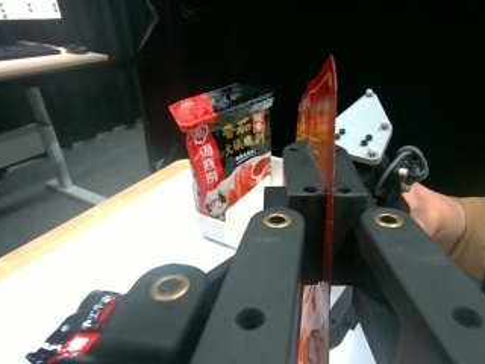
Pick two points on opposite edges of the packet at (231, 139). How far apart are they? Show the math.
True size ≈ 15.9 cm
Edge pixels: (218, 89), (245, 193)
Apparent size = √((245 − 218)² + (193 − 89)²) = 107 px
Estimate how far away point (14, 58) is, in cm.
121.2
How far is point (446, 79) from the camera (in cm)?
77.2
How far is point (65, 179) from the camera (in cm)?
169.7
